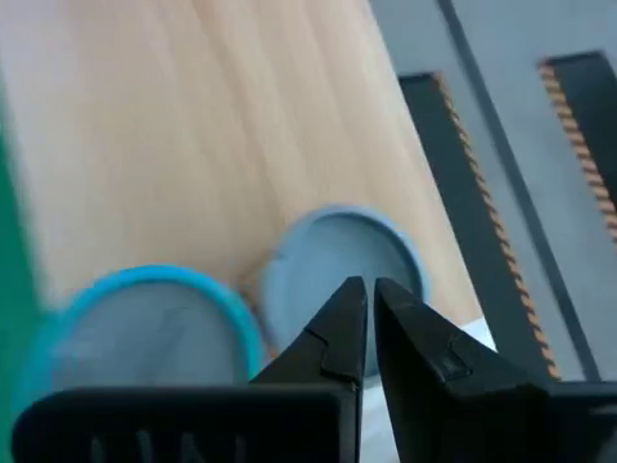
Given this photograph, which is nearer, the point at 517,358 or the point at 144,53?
the point at 144,53

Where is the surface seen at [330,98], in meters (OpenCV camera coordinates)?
(0.012, -0.071, 0.228)

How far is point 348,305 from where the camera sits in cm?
8.8

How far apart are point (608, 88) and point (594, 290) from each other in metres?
0.98

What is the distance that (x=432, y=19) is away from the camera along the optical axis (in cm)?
161.7

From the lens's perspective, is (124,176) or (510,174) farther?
(510,174)

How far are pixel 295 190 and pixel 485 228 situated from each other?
1374mm

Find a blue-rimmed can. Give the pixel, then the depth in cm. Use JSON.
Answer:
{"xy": [147, 328], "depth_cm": 12.7}

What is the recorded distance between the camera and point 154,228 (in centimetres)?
18.7

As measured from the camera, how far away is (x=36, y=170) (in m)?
0.18

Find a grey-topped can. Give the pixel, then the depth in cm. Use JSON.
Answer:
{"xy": [341, 264], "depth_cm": 15.0}

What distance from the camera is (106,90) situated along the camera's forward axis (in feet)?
0.64

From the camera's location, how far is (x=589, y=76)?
1.82 m

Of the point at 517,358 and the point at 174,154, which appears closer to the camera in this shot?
the point at 174,154

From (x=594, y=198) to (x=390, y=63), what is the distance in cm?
177.3

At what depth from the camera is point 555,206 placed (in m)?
1.56

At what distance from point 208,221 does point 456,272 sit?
13.1 centimetres

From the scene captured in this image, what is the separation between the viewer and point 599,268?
60.90 inches

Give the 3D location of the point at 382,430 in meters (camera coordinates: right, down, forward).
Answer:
(0.034, 0.092, 0.194)
